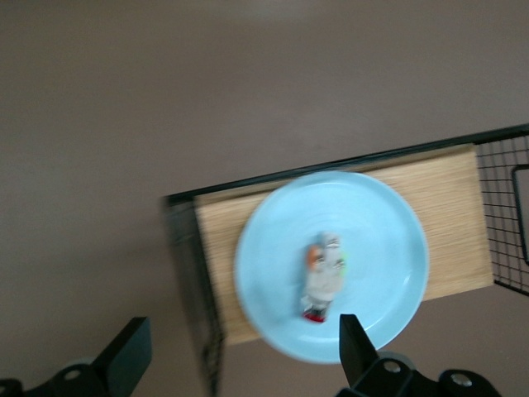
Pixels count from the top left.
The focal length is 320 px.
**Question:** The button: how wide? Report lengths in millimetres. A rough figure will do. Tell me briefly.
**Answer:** Maybe 39 millimeters.

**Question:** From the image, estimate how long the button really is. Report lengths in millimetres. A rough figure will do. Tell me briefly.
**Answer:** Looks like 91 millimeters.

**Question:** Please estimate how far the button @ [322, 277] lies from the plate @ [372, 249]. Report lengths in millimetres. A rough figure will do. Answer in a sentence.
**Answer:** I get 57 millimeters.

